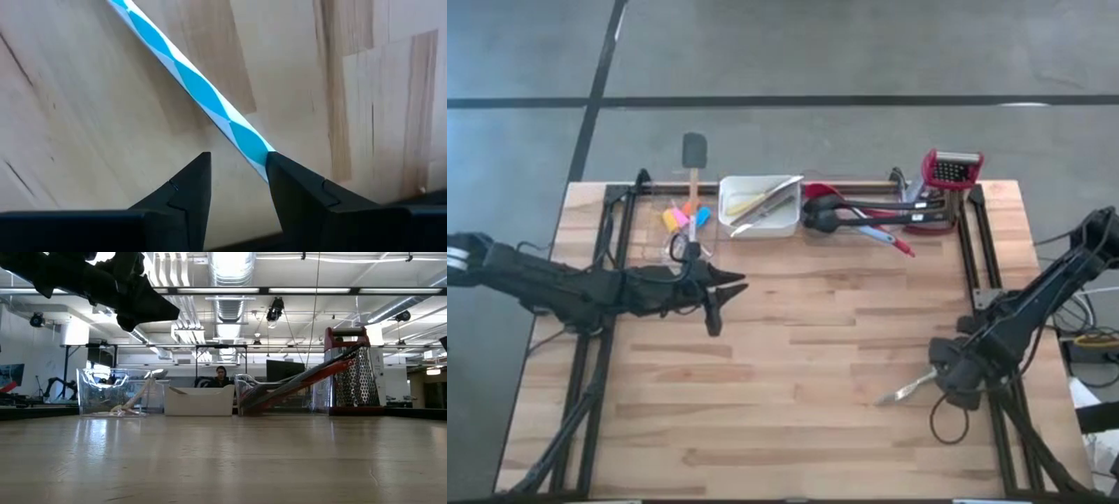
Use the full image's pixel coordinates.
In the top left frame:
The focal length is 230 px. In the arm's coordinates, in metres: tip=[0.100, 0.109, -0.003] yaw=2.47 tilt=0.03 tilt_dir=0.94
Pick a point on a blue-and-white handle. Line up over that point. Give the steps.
Blue-and-white handle: at (196, 79)
Where the gripper would land: (242, 152)
Error right in the picture ≈ -0.021 m
Error up in the picture ≈ 0.039 m
Picture right, in the arm's axes = (cos(yaw), sin(yaw)) = (cos(2.47), sin(2.47)) = (-0.783, 0.622)
Picture up, in the arm's axes = (-sin(yaw), cos(yaw)) = (-0.622, -0.783)
Move = error right × picture right + error up × picture up = -0.021 × (-0.783, 0.622) + 0.039 × (-0.622, -0.783) = (-0.008, -0.044) m
Target = tip + move = (0.100, 0.109) + (-0.008, -0.044) = (0.092, 0.065) m
Distance to move = √((-0.008)² + (-0.044)²) = 0.045 m
Lined up before moving (within 0.02 m)? 0.045 ≥ 0.02, so no
